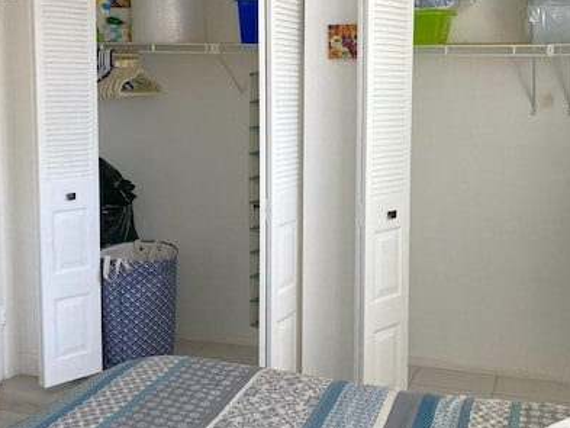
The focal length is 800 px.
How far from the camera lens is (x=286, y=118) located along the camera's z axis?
3584 mm

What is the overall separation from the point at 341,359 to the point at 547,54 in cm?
172

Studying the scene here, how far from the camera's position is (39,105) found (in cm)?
387

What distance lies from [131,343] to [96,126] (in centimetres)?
112

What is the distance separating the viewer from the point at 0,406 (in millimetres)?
3926

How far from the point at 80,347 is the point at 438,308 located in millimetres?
1852

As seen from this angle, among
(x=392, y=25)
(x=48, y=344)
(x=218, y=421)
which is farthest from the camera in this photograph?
(x=48, y=344)

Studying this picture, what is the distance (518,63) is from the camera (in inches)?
154

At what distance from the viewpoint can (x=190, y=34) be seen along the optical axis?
435 cm

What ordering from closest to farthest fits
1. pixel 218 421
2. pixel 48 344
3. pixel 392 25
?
pixel 218 421
pixel 392 25
pixel 48 344

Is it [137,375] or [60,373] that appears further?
[60,373]

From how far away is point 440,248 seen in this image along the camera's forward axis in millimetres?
4205

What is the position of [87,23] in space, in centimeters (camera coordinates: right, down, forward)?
(-97, -94, 398)

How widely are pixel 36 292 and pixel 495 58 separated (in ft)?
8.63

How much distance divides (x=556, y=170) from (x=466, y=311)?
2.90ft

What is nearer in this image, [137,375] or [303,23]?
[137,375]

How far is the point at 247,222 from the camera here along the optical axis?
465cm

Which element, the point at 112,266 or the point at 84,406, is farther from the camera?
the point at 112,266

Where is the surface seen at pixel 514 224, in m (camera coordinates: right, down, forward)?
(1.18, 0.05, 4.04)

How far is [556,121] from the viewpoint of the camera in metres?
3.88

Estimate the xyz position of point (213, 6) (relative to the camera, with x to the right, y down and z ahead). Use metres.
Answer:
(-0.40, -1.17, 4.52)

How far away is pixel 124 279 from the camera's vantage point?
13.6 ft

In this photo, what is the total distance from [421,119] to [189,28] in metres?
1.34
